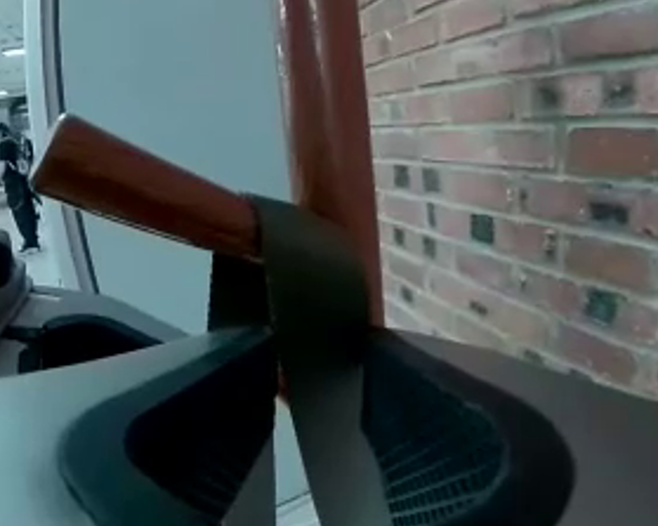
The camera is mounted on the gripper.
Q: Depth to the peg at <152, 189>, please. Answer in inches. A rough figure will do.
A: Approximately 3 in
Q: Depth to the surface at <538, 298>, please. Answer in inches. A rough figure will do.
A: Approximately 17 in
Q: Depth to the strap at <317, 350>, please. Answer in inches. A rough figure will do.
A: Approximately 4 in
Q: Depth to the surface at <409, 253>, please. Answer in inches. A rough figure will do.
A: Approximately 26 in
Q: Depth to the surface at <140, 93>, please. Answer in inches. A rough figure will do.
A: Approximately 21 in
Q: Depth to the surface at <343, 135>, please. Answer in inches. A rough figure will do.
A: Approximately 4 in
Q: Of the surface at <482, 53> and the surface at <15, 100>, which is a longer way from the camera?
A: The surface at <15, 100>
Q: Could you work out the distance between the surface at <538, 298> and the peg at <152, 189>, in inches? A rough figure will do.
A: Approximately 19 in
